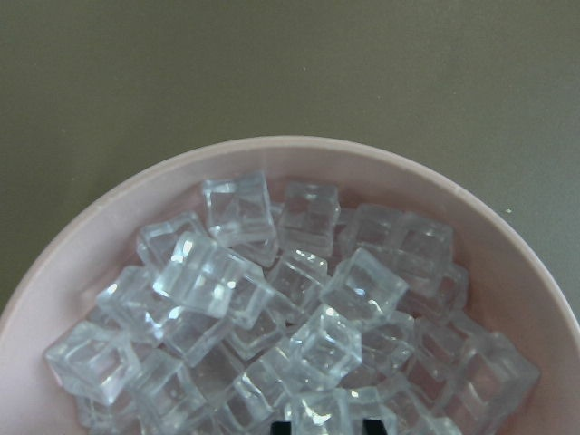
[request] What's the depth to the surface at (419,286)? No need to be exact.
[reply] 16 centimeters.
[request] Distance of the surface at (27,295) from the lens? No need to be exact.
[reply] 14 centimeters.
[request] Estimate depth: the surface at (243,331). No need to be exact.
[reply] 18 centimeters.
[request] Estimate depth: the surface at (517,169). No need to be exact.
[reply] 23 centimeters.
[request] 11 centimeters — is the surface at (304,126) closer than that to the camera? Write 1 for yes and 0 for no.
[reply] 0
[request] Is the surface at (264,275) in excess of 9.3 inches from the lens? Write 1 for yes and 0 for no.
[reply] 0
